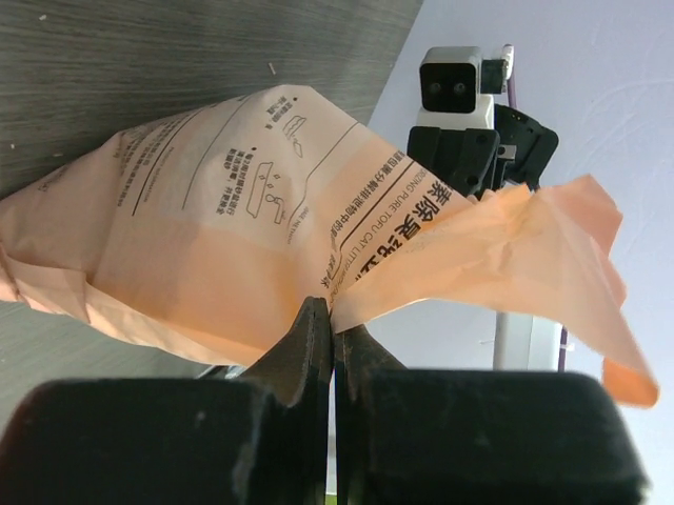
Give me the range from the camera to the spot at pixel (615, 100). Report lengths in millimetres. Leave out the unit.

475

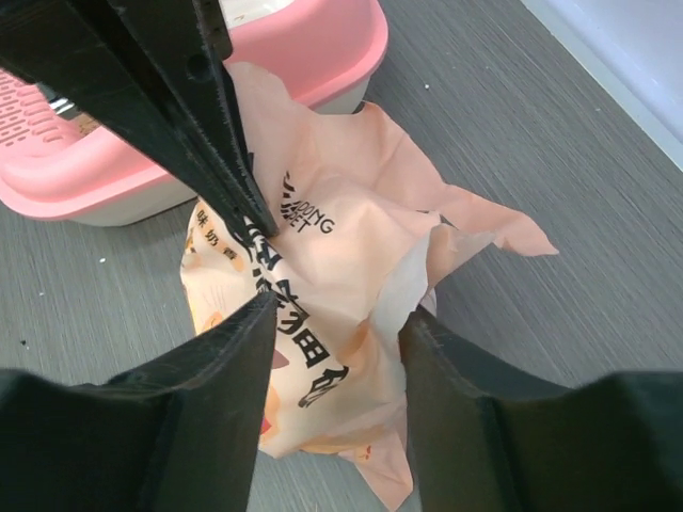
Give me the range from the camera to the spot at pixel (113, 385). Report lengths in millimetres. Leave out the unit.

70

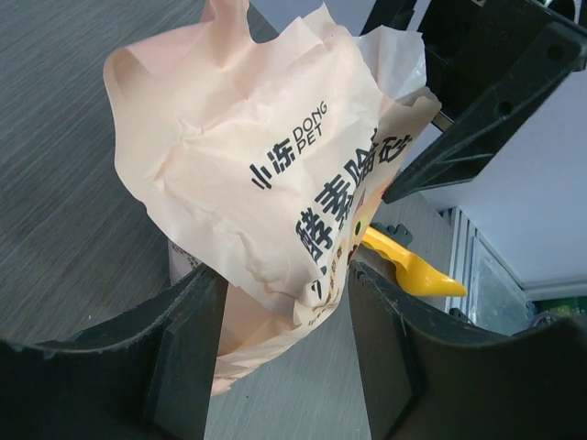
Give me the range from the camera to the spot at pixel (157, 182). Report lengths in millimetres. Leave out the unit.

131

